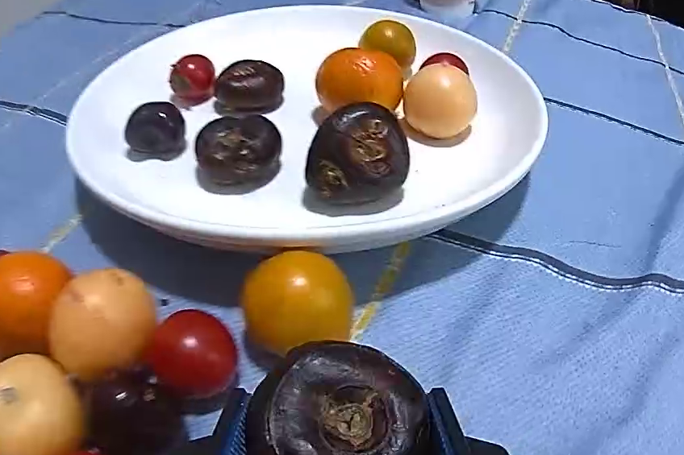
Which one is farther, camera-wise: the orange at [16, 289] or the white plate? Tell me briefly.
The white plate, I'd say.

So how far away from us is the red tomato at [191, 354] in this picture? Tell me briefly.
Looks like 151 millimeters.

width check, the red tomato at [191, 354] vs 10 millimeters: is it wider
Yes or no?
Yes

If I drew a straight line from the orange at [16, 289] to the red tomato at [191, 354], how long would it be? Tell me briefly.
About 71 millimeters, straight-line.

